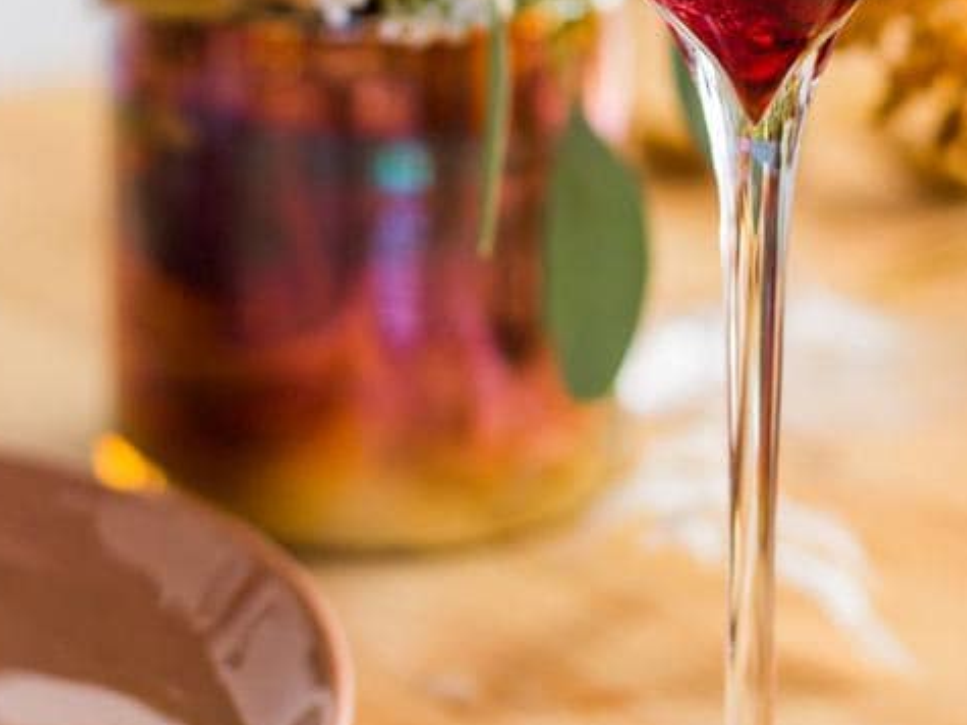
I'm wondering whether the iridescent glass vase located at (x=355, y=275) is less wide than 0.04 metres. no
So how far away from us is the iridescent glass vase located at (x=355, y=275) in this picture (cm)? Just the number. 70
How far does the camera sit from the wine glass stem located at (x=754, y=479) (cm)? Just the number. 59
